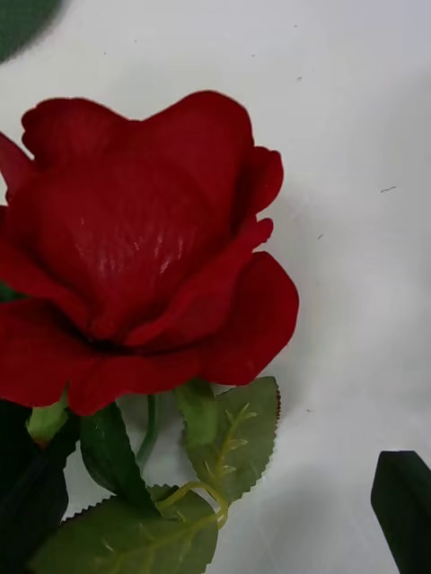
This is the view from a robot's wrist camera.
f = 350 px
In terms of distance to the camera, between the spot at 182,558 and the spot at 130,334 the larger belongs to the spot at 182,558.
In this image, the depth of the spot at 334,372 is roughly 131 millimeters.
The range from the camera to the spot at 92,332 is 81 millimeters.
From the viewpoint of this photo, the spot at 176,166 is 76 millimeters away.
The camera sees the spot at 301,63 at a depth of 137 millimeters.
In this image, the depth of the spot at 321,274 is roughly 133 millimeters.
